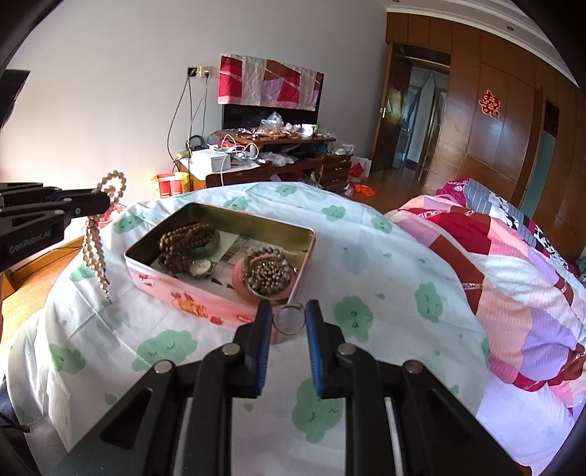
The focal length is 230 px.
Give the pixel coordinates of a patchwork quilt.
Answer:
[513, 264]

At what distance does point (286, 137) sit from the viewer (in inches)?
51.85

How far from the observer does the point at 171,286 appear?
0.20 metres

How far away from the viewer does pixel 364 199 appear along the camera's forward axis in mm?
2098

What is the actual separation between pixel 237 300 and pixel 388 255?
238 millimetres

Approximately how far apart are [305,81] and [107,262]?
1.86 metres

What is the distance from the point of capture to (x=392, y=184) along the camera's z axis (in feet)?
9.30

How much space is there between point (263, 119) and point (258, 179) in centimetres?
49.0

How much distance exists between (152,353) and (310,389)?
0.15 m

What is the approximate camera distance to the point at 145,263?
9.89 inches

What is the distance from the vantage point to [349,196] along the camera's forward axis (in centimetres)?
207.6

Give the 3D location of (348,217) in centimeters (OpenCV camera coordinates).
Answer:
(11.8, -6.0, 41.0)

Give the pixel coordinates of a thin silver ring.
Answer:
(289, 320)

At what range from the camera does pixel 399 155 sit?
3.57 metres

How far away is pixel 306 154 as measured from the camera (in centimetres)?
167.1

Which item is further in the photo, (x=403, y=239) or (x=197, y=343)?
(x=403, y=239)

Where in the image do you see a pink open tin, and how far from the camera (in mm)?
(204, 298), 190 mm

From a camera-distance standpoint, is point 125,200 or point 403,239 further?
point 125,200

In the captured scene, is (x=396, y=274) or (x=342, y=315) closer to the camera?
(x=342, y=315)

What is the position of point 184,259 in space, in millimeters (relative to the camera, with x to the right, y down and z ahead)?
(-127, 13, 260)

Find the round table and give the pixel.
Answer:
[384,264]
